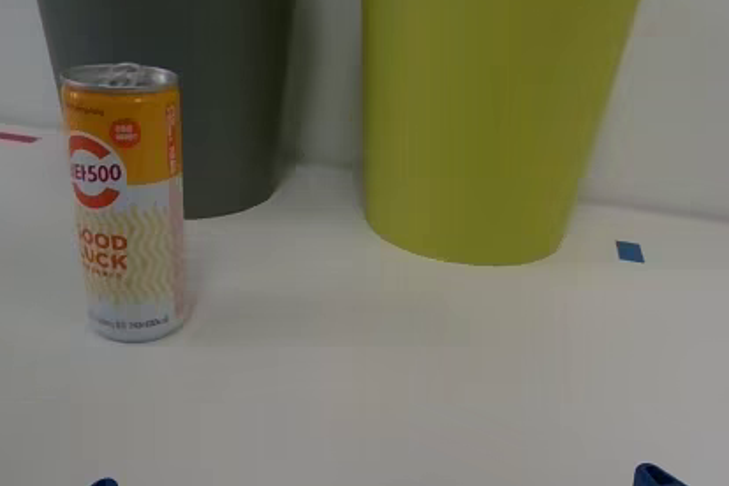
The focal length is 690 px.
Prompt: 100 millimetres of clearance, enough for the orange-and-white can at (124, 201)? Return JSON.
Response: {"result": true}

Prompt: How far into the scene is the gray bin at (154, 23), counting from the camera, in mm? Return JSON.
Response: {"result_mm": 439}

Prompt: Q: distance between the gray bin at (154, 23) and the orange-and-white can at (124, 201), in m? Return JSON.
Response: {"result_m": 0.175}

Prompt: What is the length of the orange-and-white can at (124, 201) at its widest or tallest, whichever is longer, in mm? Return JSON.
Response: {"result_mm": 141}

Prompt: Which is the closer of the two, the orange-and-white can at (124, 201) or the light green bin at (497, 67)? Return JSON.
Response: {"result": "orange-and-white can"}

